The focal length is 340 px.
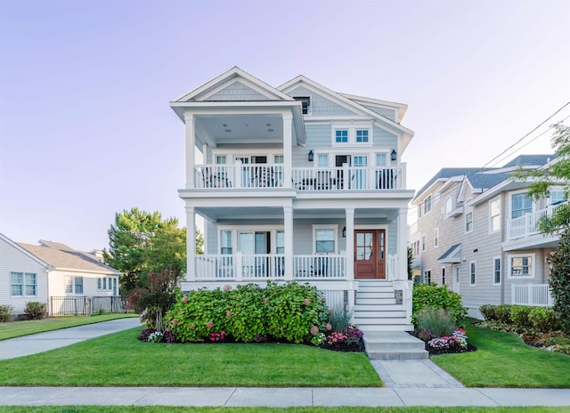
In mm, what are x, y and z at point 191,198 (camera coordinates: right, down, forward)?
(-2930, -236, 10758)

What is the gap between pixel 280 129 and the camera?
488 inches

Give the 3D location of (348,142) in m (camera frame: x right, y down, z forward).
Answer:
(2.51, -2.51, 13.62)

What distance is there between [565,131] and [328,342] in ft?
22.8

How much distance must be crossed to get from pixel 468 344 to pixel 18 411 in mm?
9358

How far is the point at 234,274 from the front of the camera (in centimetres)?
1075

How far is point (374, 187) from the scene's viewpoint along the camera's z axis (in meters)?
11.4

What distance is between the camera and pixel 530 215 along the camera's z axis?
12.9 metres

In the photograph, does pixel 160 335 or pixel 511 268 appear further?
pixel 511 268

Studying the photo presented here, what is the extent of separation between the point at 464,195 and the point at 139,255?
991 inches

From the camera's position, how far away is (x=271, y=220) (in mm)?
13398

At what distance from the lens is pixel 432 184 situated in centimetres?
2217

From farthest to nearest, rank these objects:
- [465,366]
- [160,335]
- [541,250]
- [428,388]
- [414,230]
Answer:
[414,230]
[541,250]
[160,335]
[465,366]
[428,388]

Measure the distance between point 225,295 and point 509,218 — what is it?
12162mm

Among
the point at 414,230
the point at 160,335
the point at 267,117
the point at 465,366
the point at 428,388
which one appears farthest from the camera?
the point at 414,230

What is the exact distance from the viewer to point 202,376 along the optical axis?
19.8 ft

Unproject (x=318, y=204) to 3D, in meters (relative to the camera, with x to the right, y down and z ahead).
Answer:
(1.10, -0.07, 11.32)

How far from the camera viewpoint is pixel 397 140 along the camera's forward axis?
44.8 feet

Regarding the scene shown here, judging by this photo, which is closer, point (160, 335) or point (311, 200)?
point (160, 335)

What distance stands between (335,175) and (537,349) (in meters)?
7.08

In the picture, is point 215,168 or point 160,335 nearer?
point 160,335

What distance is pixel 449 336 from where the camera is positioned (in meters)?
8.70

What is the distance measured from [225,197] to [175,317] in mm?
3772
